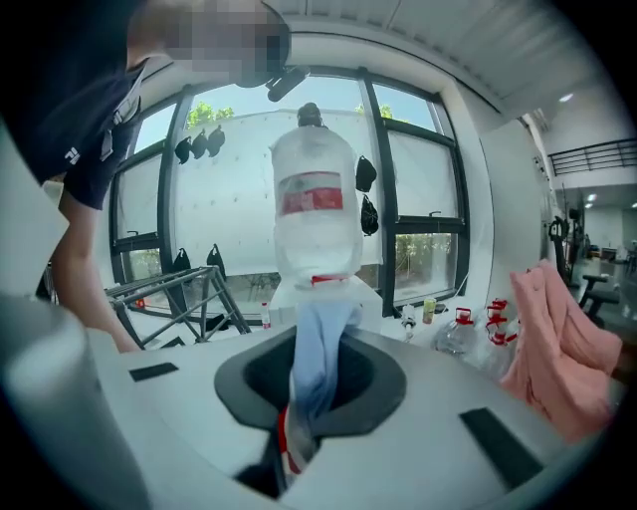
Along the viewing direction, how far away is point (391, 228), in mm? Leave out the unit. 987
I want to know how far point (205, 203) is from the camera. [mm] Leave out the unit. 944
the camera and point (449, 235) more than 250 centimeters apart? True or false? False.
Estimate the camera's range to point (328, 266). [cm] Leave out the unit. 39.2
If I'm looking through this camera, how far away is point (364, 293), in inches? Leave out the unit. 15.4
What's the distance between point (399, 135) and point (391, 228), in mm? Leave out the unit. 788
